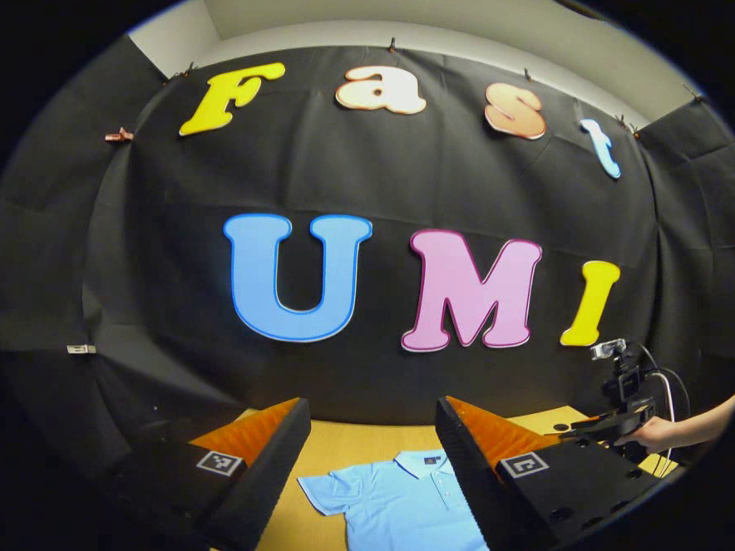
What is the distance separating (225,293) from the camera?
21.13 inches

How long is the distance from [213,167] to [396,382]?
71.9 cm

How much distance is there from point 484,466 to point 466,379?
1.940 ft

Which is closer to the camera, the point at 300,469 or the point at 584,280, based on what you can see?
the point at 300,469

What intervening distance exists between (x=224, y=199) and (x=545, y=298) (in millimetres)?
803

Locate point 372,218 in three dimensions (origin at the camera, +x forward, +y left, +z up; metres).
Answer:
(0.533, -0.010, 0.132)

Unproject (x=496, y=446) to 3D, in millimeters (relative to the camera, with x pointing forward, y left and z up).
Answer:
(78, -52, -78)

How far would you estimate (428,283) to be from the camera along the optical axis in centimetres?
54.0

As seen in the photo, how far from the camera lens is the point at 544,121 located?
54.1 cm

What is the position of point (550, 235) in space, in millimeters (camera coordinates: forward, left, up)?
(549, -449, 118)

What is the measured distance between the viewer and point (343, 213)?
52.9cm

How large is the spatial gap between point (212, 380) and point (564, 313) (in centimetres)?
95.9

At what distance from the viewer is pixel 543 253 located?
551 mm

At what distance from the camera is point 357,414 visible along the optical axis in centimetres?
60.1

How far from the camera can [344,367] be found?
56.5 cm

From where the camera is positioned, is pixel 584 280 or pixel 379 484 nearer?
pixel 379 484

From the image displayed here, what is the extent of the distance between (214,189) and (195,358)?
1.559 ft

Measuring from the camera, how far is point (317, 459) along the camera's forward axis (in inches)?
18.15

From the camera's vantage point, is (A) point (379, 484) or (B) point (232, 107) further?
(B) point (232, 107)

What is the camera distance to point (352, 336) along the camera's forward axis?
553 mm

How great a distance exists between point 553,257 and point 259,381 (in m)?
0.809
